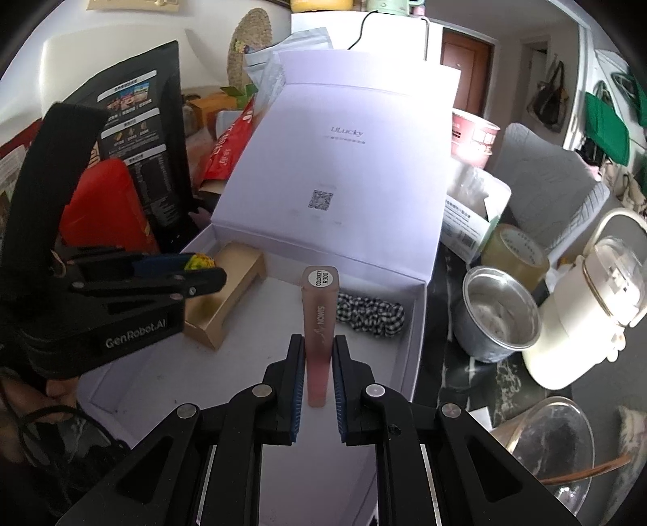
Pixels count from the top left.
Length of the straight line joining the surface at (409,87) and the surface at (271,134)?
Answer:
0.18 metres
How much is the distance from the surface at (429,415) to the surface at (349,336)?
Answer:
0.16 metres
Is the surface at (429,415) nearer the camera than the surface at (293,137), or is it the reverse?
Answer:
the surface at (429,415)
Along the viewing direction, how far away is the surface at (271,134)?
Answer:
0.25 metres
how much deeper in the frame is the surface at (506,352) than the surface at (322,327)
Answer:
0.07 metres
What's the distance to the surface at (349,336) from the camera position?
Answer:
0.22 metres
